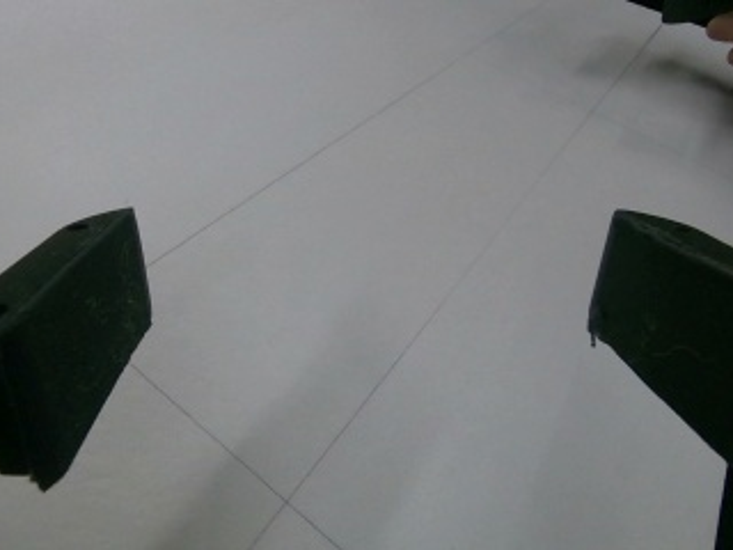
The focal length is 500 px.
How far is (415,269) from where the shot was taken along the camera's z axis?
20.1cm

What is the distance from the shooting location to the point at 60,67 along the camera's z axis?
0.240 meters

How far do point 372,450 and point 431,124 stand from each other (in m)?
0.191

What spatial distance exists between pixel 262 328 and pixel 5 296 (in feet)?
0.345

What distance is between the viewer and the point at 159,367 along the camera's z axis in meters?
0.148

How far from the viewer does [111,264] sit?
0.266 feet

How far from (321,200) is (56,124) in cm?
12.2

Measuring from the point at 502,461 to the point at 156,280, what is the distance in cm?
12.8

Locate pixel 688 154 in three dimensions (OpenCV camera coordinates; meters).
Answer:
(0.199, -0.075, 0.318)

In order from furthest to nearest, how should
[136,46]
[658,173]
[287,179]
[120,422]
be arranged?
[658,173] > [136,46] > [287,179] > [120,422]

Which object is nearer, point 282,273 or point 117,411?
point 117,411

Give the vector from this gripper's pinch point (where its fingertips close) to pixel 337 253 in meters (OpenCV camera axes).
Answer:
(-0.010, -0.004, 0.090)

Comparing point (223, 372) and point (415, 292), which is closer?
point (223, 372)

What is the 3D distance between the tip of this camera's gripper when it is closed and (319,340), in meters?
0.068

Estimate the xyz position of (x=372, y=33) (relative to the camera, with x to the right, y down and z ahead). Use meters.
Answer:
(0.004, -0.166, 0.342)

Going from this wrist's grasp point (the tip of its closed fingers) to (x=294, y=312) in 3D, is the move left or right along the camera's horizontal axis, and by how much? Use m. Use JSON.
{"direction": "left", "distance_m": 0.024}

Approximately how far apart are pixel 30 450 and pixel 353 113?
0.236 meters

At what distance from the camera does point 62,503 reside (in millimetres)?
119

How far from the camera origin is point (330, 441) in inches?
5.74

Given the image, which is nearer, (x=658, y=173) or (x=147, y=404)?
(x=147, y=404)

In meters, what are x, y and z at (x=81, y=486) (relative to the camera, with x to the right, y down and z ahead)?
(-0.073, 0.054, 0.122)

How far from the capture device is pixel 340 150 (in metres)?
0.244

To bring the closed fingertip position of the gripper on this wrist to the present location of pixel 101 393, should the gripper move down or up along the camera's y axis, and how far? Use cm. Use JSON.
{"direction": "down", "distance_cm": 2.3}

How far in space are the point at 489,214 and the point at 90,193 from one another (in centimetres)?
17.2

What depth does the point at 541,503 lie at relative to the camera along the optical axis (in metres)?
0.149

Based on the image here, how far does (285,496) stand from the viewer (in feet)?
0.435

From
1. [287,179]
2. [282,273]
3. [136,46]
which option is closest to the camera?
[282,273]
